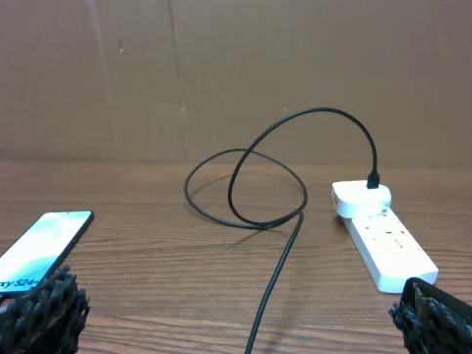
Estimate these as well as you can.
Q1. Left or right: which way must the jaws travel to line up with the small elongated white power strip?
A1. Right

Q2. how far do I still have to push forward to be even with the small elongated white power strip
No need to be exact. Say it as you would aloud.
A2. Twenty centimetres

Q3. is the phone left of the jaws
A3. Yes

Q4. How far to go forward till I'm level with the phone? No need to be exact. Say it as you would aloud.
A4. Twenty-four centimetres

